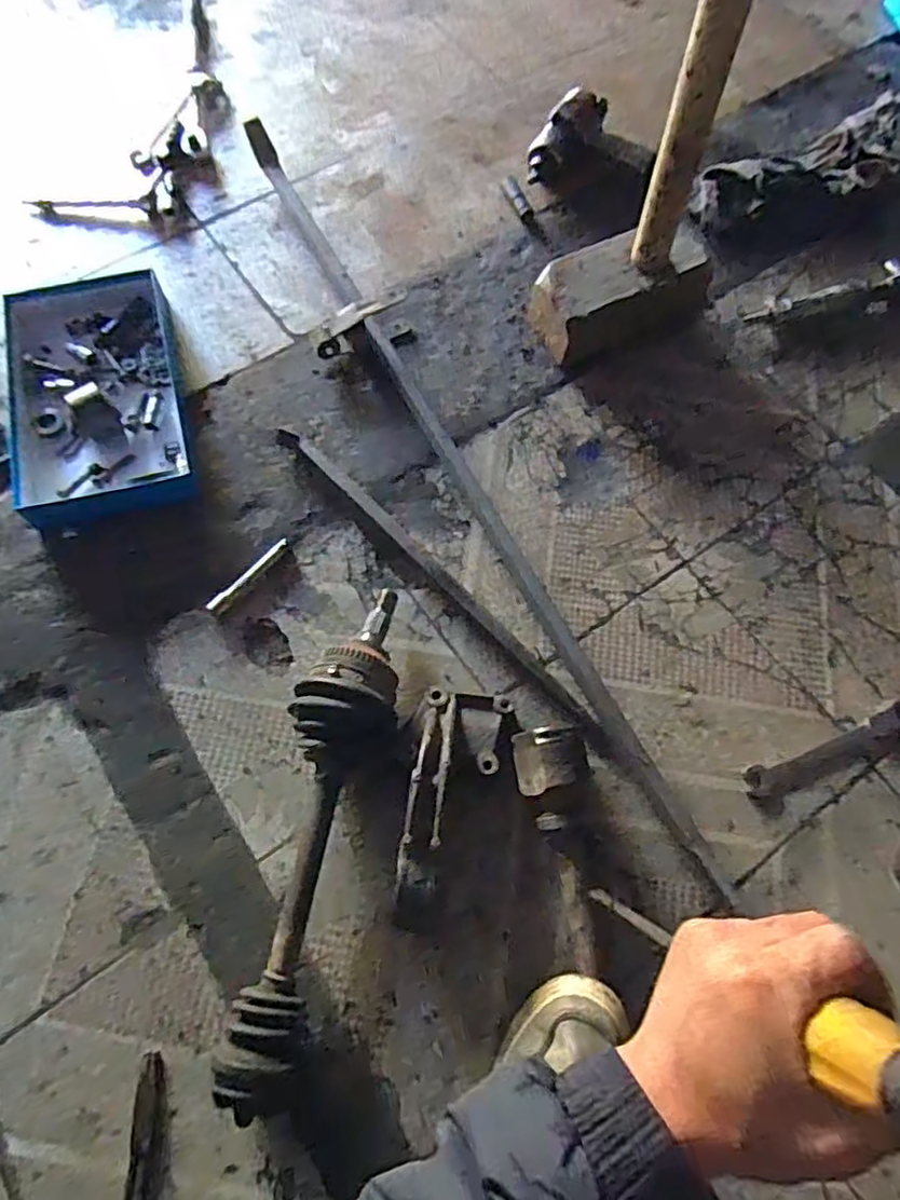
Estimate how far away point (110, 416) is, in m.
0.851
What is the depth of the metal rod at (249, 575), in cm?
80.5
